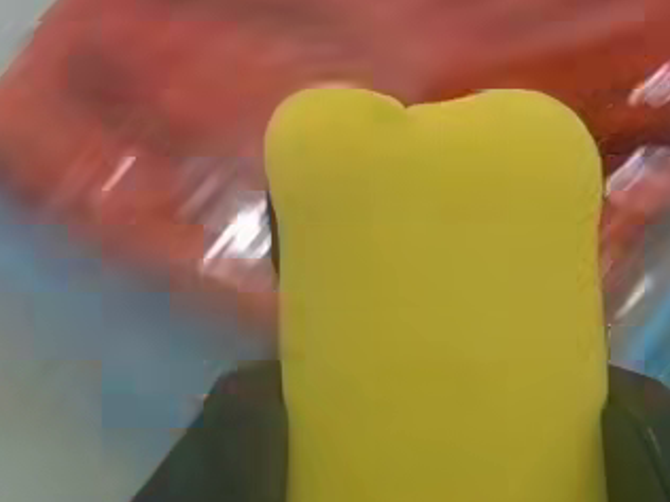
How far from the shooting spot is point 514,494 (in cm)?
7.6

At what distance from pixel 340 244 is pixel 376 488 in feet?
0.082

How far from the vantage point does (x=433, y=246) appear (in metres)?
0.084

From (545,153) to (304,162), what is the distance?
0.083ft

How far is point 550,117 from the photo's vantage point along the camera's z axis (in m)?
0.090

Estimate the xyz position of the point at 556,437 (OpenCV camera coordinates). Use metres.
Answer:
(0.021, 0.018, 0.078)

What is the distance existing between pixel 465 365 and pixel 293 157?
1.13 inches

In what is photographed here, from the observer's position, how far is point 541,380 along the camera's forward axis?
0.080m

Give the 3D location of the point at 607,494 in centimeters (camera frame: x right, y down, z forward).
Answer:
(2.6, 2.3, 7.7)

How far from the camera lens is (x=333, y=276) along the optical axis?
8.5 centimetres

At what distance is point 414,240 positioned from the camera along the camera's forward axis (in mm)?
85

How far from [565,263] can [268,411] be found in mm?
33

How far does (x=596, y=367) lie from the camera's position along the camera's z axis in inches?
3.24

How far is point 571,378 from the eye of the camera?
0.264 feet

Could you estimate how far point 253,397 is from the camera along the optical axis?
0.271ft

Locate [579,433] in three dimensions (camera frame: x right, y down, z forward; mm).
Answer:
(24, 18, 79)

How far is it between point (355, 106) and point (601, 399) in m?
0.040
